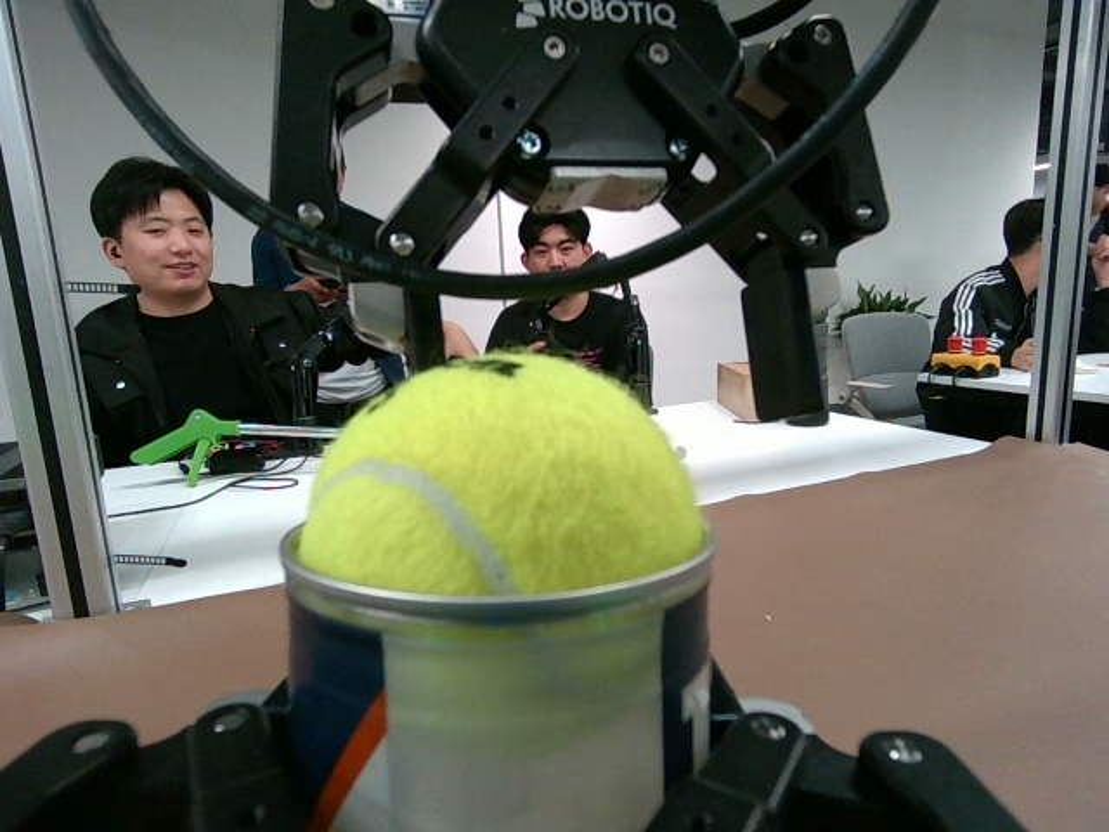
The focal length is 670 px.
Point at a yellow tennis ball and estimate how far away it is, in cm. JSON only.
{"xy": [505, 470], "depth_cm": 8.8}
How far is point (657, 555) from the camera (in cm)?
9.4
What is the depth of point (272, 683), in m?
0.452
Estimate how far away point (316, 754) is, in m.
0.093
